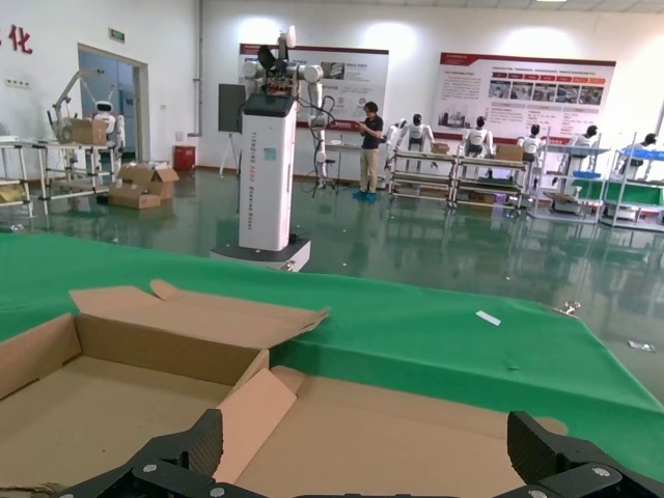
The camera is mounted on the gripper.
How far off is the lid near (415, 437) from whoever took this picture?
Seen from the camera, the lid near (415, 437) lies at a depth of 0.39 m.
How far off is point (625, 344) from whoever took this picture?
Seen from the camera, point (625, 344) lies at a depth of 2.34 m.
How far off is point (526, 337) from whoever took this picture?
Seen from the camera, point (526, 337) lies at a depth of 0.61 m.
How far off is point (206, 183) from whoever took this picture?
Seen from the camera, point (206, 183) lies at a depth of 6.32 m.
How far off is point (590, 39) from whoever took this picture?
Seen from the camera, point (590, 39) lies at a depth of 5.63 m.
